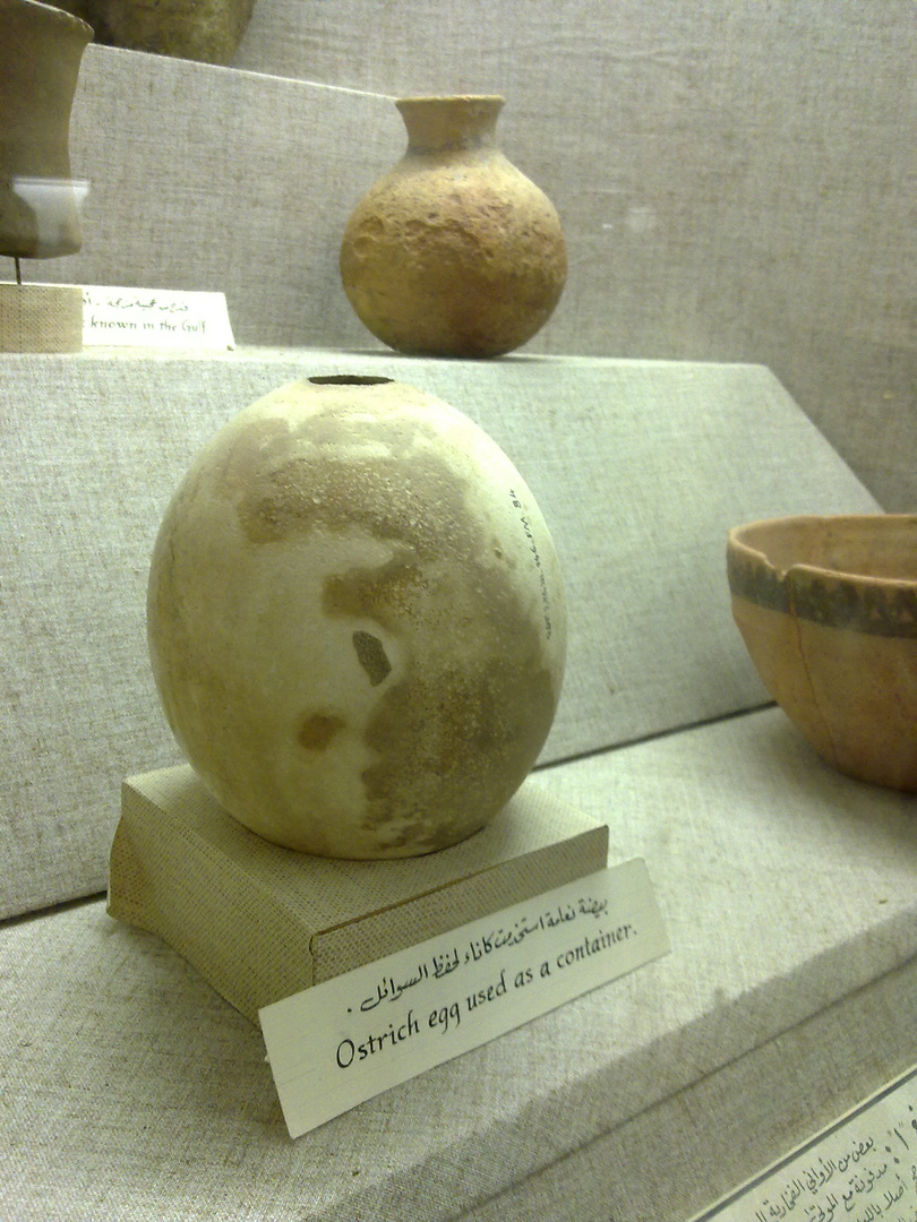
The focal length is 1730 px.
Please, the length of the small label card near (457, 994)?
123 mm

Please, the length of the display platform near (317, 897)?
148 mm

Depth comparison between the small label card near (457, 994) and the jar body near (454, 241): which is farther?
the jar body

Is the breadth of the jar body near (454, 241) smaller than 200 mm?
yep

